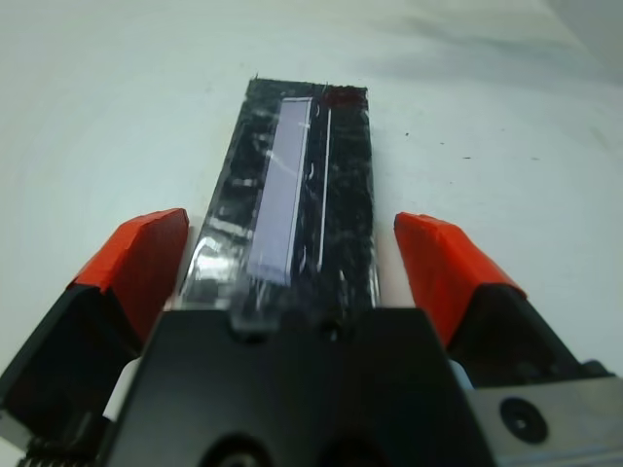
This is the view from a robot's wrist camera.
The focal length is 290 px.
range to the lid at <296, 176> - 12 centimeters
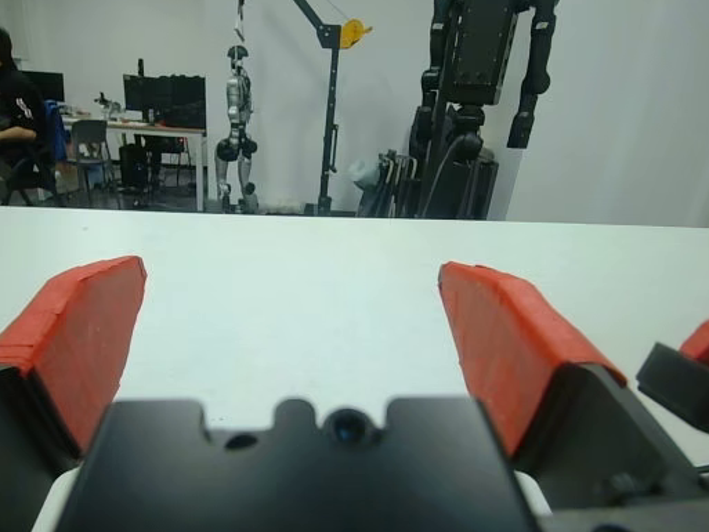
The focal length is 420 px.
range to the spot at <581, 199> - 225 centimeters
